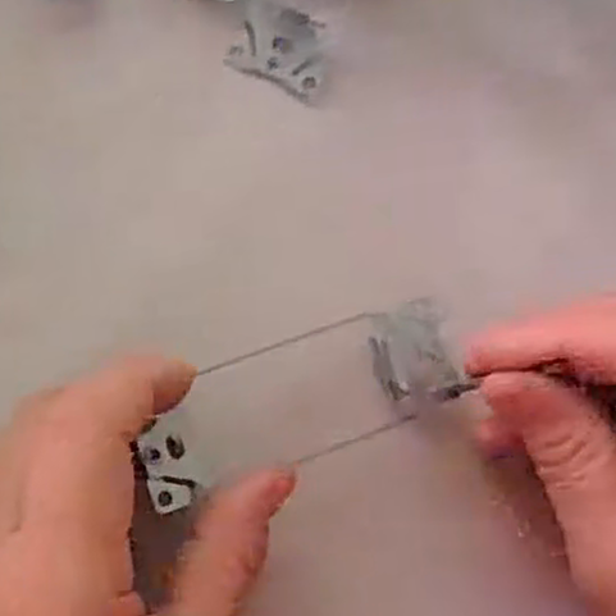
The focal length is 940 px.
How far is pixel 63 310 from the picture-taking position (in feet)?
0.929

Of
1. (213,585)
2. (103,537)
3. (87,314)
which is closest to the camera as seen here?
(103,537)

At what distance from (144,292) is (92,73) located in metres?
0.072

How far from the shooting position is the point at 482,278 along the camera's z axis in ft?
1.046

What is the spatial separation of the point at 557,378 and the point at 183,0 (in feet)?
0.539

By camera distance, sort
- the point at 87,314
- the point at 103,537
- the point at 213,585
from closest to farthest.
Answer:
the point at 103,537 → the point at 213,585 → the point at 87,314

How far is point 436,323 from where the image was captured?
0.307m

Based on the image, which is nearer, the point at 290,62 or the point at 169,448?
the point at 169,448

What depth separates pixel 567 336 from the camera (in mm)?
259

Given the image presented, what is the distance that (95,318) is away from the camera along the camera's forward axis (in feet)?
0.935

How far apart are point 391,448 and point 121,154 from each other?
12.8cm

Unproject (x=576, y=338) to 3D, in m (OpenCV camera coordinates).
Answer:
(0.070, 0.009, 0.258)

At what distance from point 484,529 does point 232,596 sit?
91 mm

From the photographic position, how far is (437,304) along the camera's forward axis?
0.309m

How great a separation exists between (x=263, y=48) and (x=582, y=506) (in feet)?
0.558

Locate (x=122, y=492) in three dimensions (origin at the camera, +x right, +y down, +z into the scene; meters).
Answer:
(-0.045, 0.045, 0.223)

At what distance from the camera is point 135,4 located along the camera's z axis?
30.3 cm

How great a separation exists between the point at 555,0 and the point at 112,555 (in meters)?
0.245

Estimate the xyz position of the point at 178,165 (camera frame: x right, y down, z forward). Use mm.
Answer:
(-41, -45, 300)

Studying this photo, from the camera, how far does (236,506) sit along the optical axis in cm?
25.6

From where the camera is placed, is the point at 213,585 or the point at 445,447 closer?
the point at 213,585

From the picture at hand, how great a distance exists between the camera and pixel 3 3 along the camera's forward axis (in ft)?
0.947

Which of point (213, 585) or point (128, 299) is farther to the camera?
point (128, 299)
